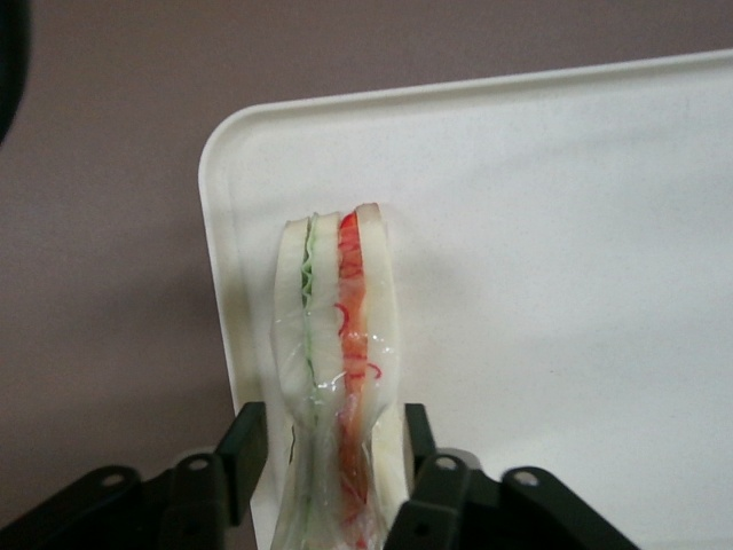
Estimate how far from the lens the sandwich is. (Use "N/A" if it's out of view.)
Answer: The distance between the lens and the sandwich is 0.163 meters.
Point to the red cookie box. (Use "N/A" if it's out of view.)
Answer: N/A
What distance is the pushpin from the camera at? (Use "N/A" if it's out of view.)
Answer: N/A
